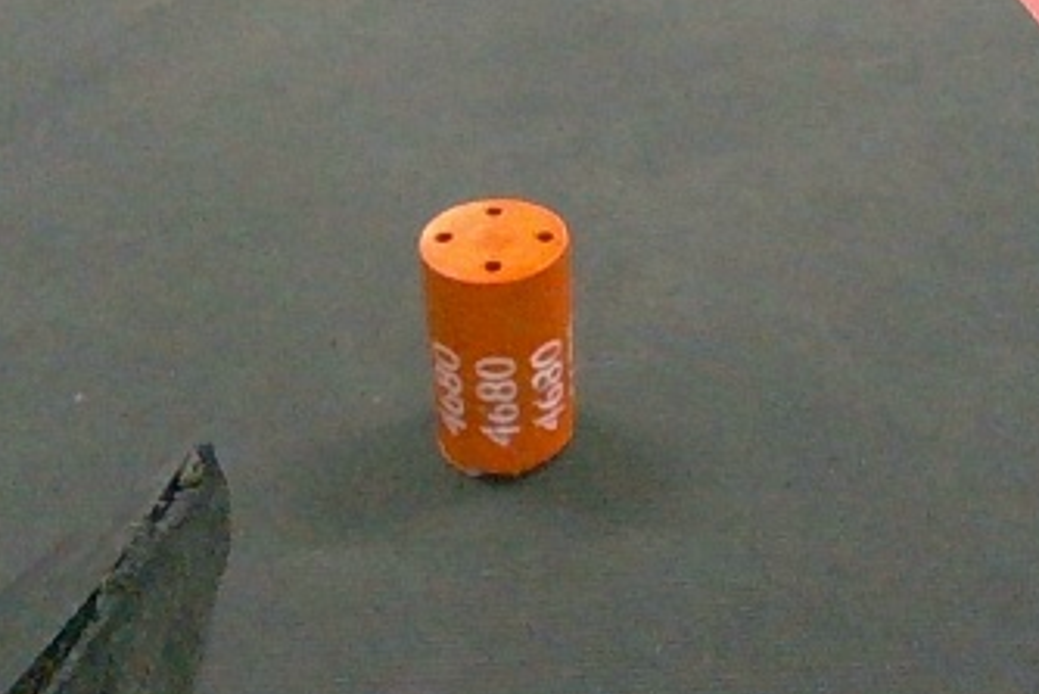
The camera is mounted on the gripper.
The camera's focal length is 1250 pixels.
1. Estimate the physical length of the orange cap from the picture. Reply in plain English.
The span of the orange cap along its longest direction is 8.7 cm.
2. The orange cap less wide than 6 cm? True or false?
true
